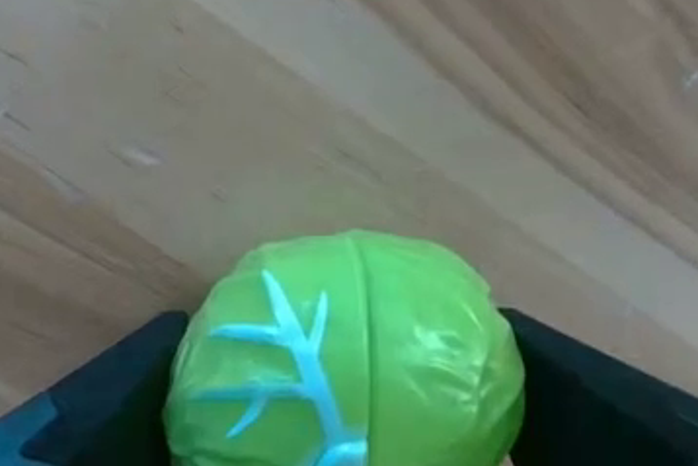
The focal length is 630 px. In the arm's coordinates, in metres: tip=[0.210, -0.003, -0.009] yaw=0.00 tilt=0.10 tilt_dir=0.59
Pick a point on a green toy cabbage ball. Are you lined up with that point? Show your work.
Green toy cabbage ball: pixel (344, 410)
Going straight down, the gripper lands at: (348, 338)
Gap right in the image ~ -0.006 m
Gap up in the image ~ 0.007 m, ignoring height (the point only appears below the landing spot because of the viewpoint)
Image right, in the arm's axes = (cos(yaw), sin(yaw)) = (cos(0.00), sin(0.00)) = (1.000, 0.000)
Image up, in the arm's axes = (-sin(yaw), cos(yaw)) = (0.000, 1.000)
Move = gap right * image right + gap up * image up = -0.006 * (1.000, 0.000) + 0.007 * (0.000, 1.000) = (-0.006, 0.007) m
New position = tip + move = (0.210, -0.003) + (-0.006, 0.007) = (0.204, 0.004) m
Distance to move = sqrt((-0.006)**2 + 0.007**2) = 0.009 m
Lined up (within 0.02 m)? 0.009 < 0.02, so yes
